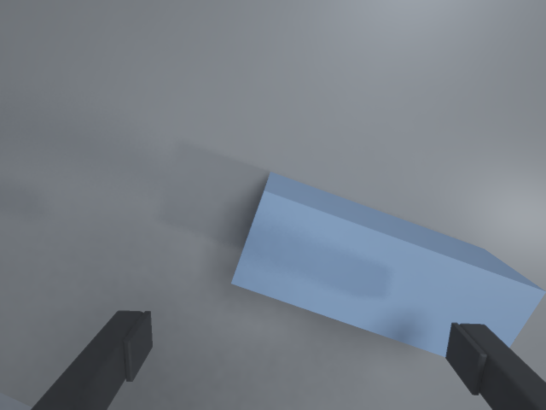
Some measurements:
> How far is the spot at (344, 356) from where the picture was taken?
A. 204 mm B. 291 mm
A
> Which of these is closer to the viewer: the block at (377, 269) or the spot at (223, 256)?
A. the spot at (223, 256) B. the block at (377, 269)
B
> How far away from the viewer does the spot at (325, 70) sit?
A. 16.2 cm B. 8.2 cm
A
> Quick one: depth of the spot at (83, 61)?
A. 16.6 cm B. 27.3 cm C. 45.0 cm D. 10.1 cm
A
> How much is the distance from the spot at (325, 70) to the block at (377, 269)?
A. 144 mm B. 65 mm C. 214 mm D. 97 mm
D
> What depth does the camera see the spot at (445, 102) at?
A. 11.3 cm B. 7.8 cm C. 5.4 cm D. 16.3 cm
D
